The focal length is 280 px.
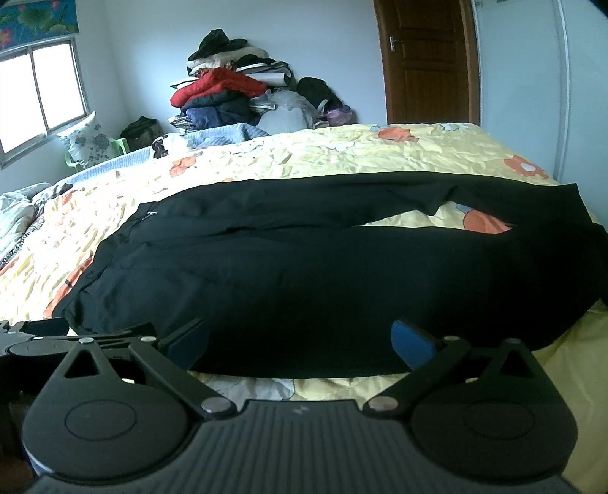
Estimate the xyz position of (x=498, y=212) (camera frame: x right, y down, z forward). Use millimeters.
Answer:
(257, -57, 307)

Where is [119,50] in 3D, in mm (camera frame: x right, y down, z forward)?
(-1996, -2239, 1976)

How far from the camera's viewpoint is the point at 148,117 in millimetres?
2494

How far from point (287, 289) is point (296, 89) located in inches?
94.92

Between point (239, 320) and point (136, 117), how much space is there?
10.790ft

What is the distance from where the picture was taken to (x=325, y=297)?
25.3 centimetres

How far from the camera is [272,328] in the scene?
0.786 ft

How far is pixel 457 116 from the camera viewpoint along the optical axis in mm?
2131

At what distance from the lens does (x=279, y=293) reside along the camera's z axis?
26.5 cm

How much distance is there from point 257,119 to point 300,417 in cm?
218.6

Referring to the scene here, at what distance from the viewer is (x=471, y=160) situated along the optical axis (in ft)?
1.457

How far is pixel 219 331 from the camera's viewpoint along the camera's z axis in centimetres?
24.4

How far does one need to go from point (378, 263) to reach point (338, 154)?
0.361m

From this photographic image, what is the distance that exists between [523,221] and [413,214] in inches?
6.14

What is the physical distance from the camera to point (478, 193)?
349 millimetres

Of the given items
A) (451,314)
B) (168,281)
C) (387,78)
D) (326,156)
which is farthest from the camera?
(387,78)

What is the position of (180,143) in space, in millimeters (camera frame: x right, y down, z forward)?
(-482, -445, 978)

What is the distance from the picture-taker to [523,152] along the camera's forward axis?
837 millimetres

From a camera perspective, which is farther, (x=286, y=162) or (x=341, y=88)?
(x=341, y=88)

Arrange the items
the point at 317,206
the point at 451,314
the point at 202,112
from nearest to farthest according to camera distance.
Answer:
the point at 451,314 < the point at 317,206 < the point at 202,112

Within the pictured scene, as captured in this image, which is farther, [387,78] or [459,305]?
[387,78]

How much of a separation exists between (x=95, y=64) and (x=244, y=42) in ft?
5.506
